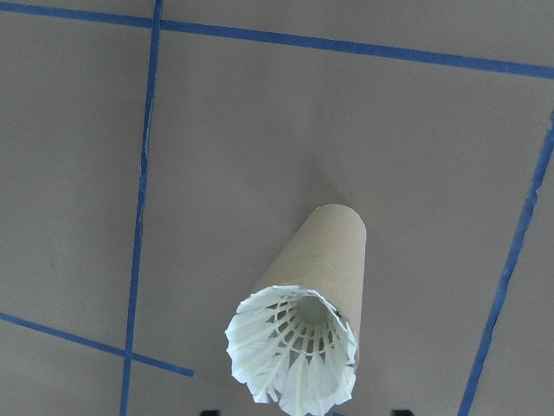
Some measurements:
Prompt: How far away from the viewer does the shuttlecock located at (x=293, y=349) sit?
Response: 24.3cm.

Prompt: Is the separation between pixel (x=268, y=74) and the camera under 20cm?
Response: Nope.

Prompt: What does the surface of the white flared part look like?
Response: Ridged, with folds fanning outward

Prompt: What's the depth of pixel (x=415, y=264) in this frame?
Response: 41.2cm.

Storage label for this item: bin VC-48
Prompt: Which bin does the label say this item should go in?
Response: The label says it should go in bin VC-48.

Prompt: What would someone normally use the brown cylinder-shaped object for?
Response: A tube-like cylinder such as this is normally used for holding or storing things.

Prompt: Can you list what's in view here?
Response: There is a tan cylinder with a white flared piece at its near end, a grey surface with blue lines, and dark tips at the bottom edge.

